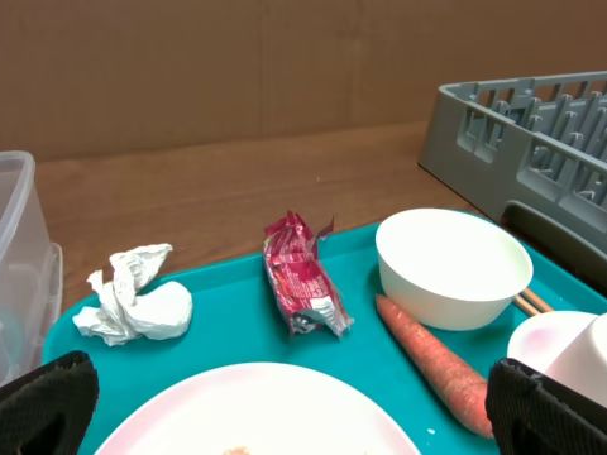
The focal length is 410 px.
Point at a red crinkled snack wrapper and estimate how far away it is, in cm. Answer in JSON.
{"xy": [310, 305], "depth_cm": 32.2}
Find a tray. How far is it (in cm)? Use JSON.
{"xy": [237, 334], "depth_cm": 31.1}
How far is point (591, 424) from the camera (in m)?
0.07
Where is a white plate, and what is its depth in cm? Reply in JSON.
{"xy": [271, 408], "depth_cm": 25.0}
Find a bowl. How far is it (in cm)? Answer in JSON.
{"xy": [457, 267], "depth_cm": 35.0}
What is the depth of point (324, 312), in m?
0.31
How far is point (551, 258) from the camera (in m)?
0.40
